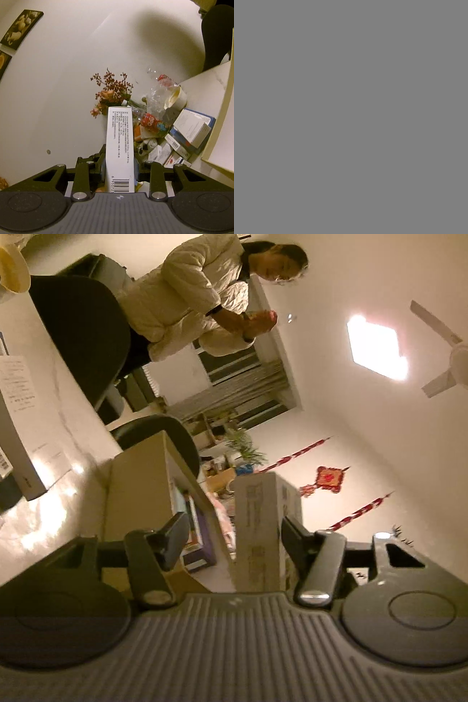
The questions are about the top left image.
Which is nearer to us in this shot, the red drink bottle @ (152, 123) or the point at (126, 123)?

The point at (126, 123) sits closer.

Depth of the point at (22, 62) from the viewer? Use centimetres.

That's 74.4 centimetres.

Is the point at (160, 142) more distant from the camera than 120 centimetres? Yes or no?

No.

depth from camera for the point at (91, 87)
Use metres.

I'd estimate 0.770 metres.

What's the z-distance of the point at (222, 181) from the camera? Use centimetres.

It's about 17.9 centimetres away.

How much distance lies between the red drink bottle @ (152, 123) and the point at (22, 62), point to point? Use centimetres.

I'd say 95.6 centimetres.

